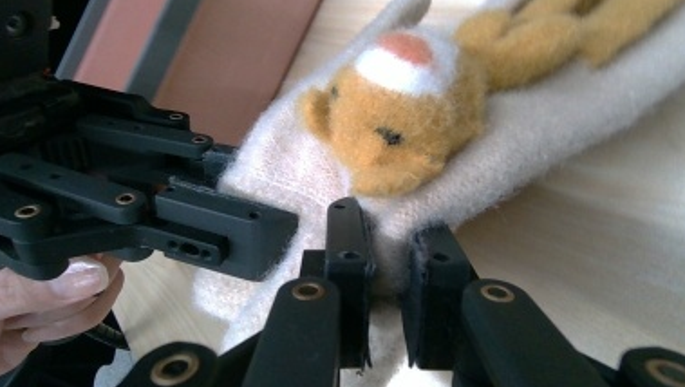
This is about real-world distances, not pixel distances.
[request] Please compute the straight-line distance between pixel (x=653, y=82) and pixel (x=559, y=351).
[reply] 0.080 m
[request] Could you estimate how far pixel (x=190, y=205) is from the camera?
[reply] 0.108 m
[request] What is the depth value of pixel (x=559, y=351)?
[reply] 0.052 m
